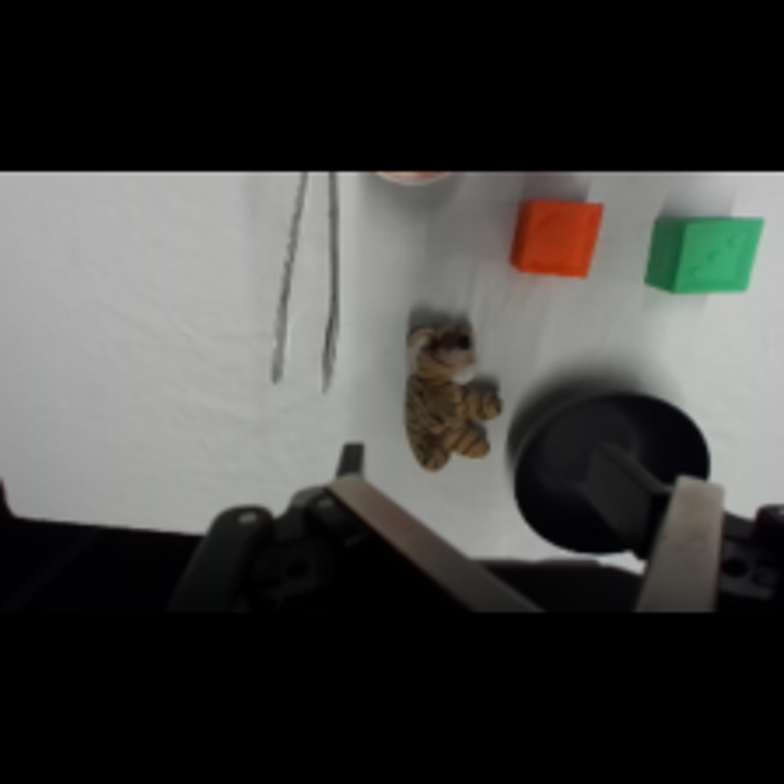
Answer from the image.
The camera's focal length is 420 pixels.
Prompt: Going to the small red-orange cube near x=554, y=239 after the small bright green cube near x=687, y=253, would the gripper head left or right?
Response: Left.

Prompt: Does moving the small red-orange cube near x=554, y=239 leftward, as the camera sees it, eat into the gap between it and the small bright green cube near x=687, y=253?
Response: No.

